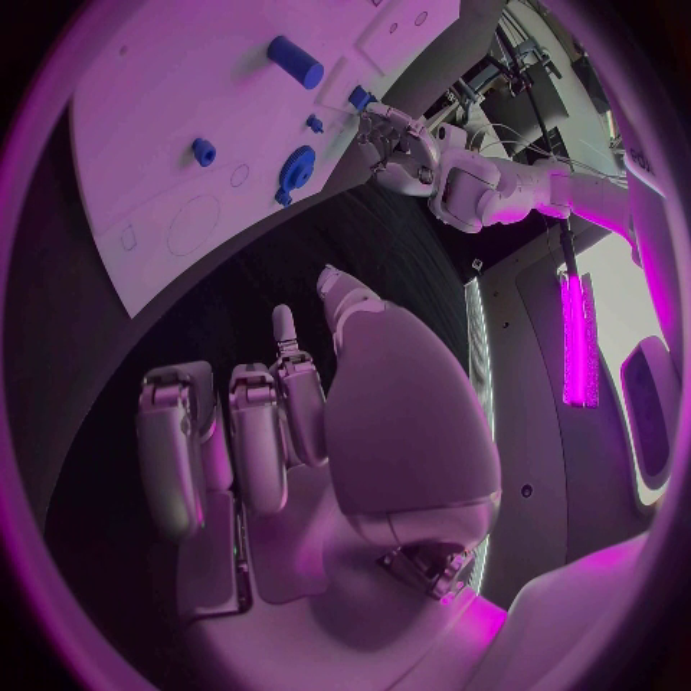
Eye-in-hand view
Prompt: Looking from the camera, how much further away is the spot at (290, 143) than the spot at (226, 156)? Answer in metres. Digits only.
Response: 0.063

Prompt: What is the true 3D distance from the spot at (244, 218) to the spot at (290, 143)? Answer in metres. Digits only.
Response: 0.102

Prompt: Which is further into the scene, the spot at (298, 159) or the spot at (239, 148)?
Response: spot at (298, 159)

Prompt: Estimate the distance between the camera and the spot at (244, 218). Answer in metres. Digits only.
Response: 0.229

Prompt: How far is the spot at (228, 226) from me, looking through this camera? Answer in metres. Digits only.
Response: 0.211

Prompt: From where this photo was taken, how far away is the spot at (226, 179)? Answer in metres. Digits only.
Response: 0.155

